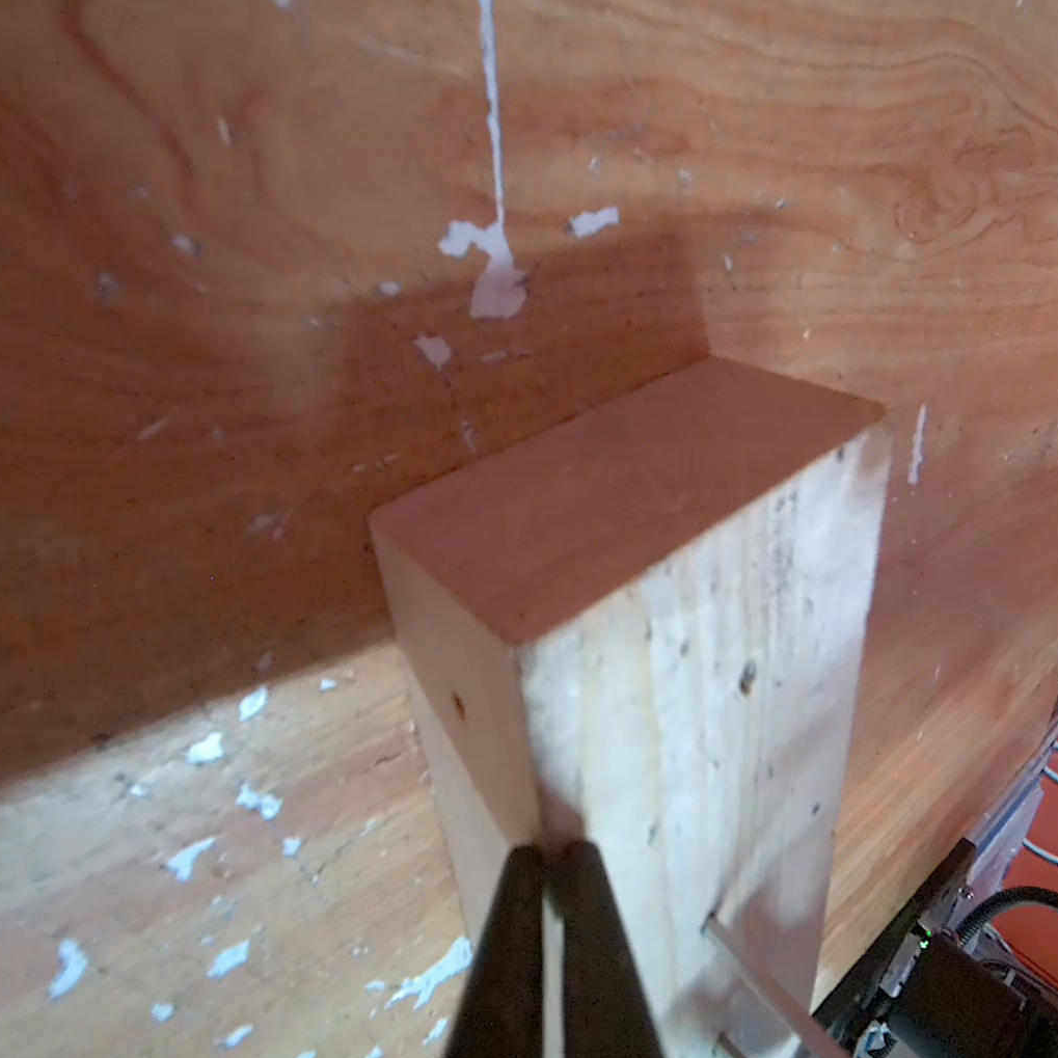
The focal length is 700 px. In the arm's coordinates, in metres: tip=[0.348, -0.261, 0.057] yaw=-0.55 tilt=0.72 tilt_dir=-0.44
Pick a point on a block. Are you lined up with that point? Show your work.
Block: pixel (688, 638)
Where the gripper would land if lowered vertically: (462, 781)
Gap right in the image ≈ 0.022 m
Gap up in the image ≈ 0.029 m
Image right, in the arm's axes = (cos(yaw), sin(yaw)) = (cos(-0.55), sin(-0.55)) = (0.853, -0.523)
Image up, in the arm's axes = (-sin(yaw), cos(yaw)) = (0.523, 0.853)
Move = gap right × image right + gap up × image up = 0.022 × (0.853, -0.523) + 0.029 × (0.523, 0.853) = (0.034, 0.013) m
Goal = tip + move = (0.348, -0.261) + (0.034, 0.013) = (0.382, -0.248) m
Distance to move = √(0.034² + 0.013²) = 0.036 m
Lined up (within 0.02 m)? 0.036 ≥ 0.02, so no
